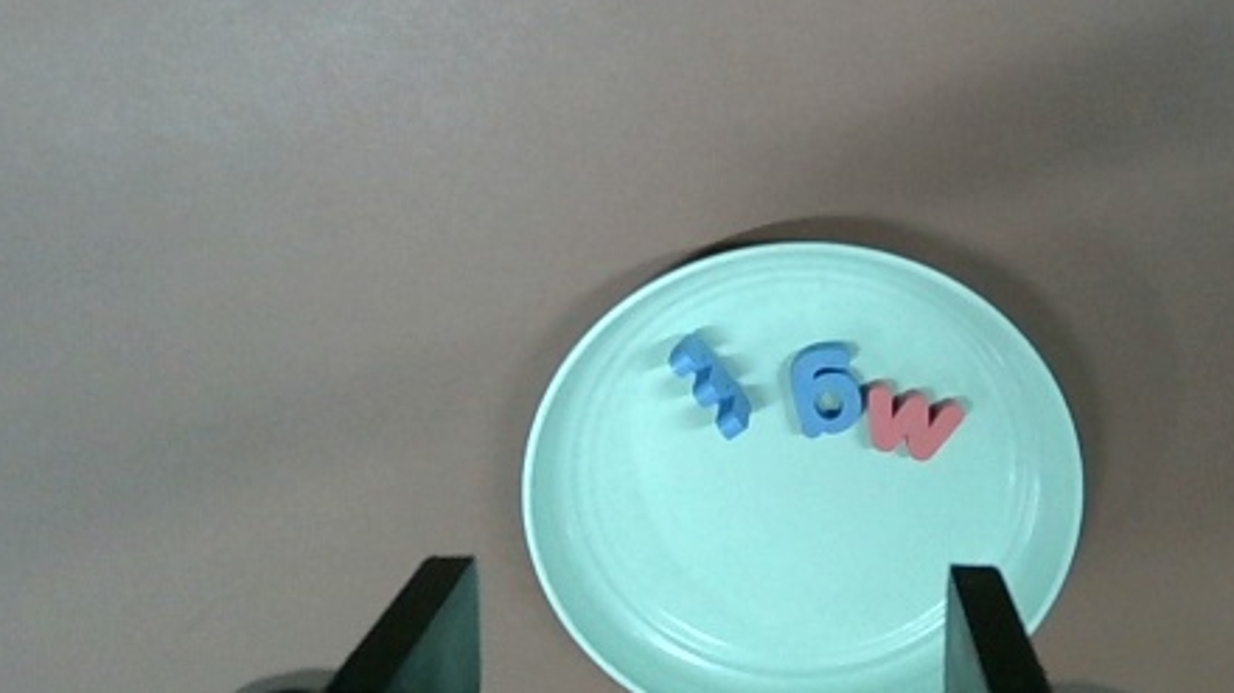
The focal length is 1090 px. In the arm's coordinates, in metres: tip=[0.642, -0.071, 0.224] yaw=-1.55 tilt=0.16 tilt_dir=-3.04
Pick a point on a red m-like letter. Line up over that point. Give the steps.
Red m-like letter: pixel (912, 425)
Spot straight below the gripper: (740, 263)
Error right in the image ≈ 0.061 m
Error up in the image ≈ -0.065 m
Image right, in the arm's axes = (cos(yaw), sin(yaw)) = (cos(-1.55), sin(-1.55)) = (0.021, -1.000)
Image up, in the arm's axes = (-sin(yaw), cos(yaw)) = (1.000, 0.021)
Move = error right * image right + error up * image up = 0.061 * (0.021, -1.000) + (-0.065) * (1.000, 0.021) = (-0.064, -0.062) m
Goal = tip + move = (0.642, -0.071) + (-0.064, -0.062) = (0.578, -0.133) m
Length of the move = sqrt((-0.064)^2 + (-0.062)^2) = 0.089 m
Already lined up (within 0.02 m)? 0.089 >= 0.02, so no
